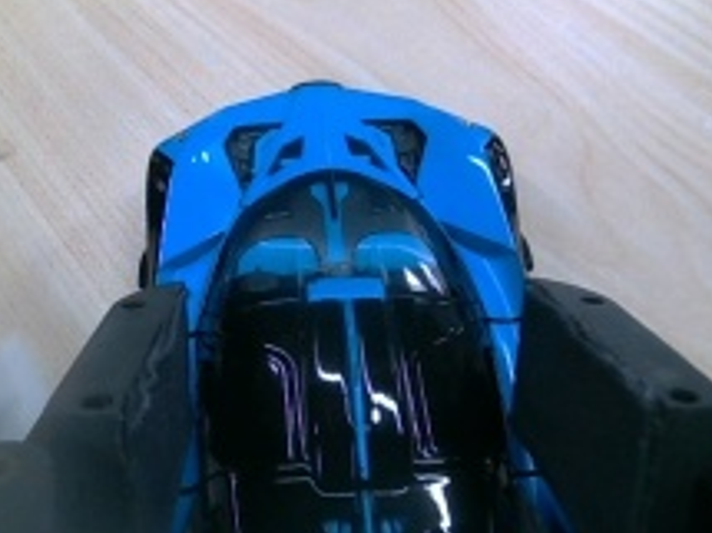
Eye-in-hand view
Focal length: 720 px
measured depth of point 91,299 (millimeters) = 142
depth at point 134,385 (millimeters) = 69
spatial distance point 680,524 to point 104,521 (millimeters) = 55
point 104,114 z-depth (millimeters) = 168
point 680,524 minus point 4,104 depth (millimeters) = -98
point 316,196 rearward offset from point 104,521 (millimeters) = 63
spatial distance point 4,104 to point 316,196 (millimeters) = 92
